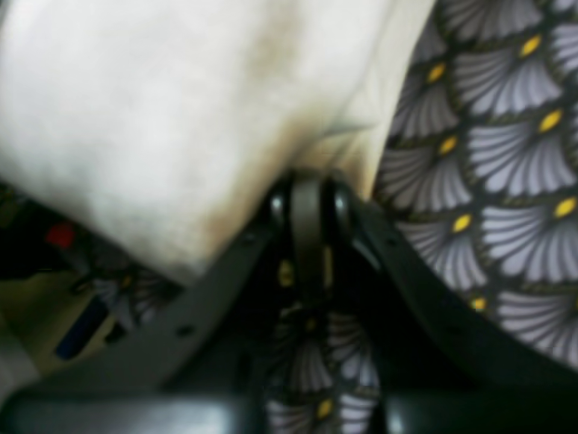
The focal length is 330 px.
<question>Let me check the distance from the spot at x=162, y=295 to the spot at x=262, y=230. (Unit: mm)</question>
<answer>77 mm</answer>
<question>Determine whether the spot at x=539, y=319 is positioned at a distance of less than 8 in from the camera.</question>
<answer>yes</answer>
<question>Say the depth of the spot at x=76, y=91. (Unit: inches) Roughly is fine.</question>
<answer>5 in</answer>
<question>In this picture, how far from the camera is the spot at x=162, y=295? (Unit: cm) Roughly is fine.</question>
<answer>15 cm</answer>
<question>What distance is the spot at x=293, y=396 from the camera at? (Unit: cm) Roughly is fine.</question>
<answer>12 cm</answer>
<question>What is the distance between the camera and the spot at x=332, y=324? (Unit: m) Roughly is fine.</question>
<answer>0.12 m</answer>
